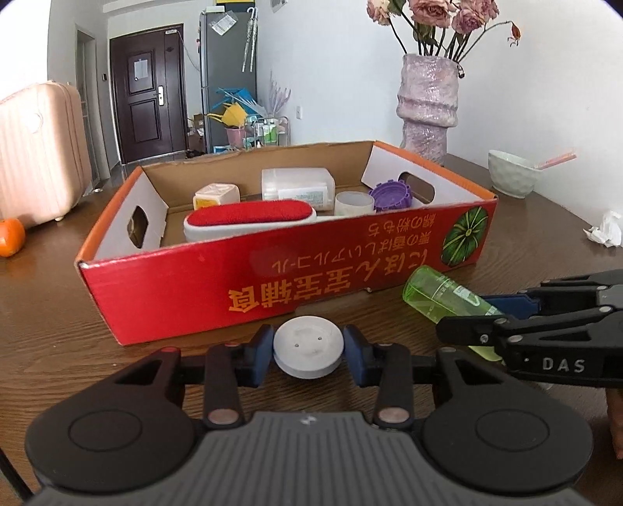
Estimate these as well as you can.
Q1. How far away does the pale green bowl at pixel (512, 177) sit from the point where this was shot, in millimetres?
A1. 425

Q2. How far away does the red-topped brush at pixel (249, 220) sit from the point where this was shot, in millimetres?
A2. 265

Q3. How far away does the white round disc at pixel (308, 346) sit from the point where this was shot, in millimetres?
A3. 140

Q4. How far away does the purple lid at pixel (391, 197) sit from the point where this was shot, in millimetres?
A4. 334

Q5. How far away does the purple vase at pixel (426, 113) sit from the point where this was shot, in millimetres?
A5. 503

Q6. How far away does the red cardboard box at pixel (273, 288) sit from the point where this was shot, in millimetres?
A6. 187

